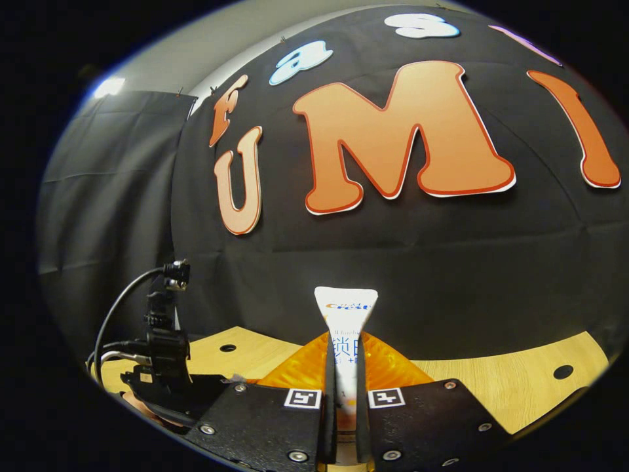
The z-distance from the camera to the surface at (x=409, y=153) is 10.0 inches.
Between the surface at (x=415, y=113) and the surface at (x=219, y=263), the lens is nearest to the surface at (x=415, y=113).
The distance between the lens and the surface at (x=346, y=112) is 11.9 inches.
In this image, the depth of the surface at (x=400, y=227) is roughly 11.3 inches.
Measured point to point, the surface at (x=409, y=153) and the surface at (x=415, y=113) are 3.2 inches apart.
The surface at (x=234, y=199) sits 22.0 inches from the camera.
